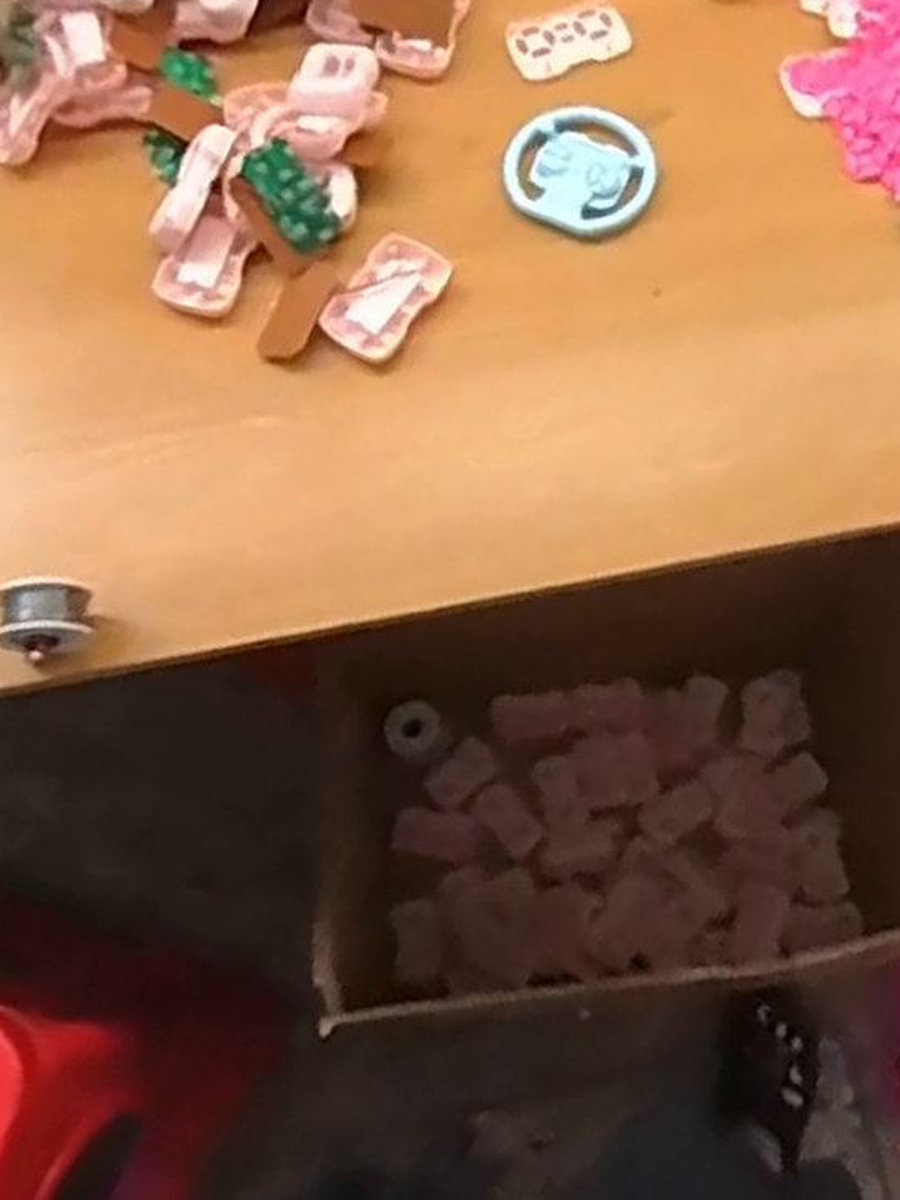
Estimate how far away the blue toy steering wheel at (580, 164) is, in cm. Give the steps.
Edge pixels: (501, 173), (659, 172)
Physical span ≈ 11.2 cm
Apparent span = √((659 - 501)² + (173 - 172)²) = 158 px
Focal length ≈ 1250 px
Distance from the camera = focal length · physical span / apparent span = 1250 · 11.2 / 158 = 88.6 cm
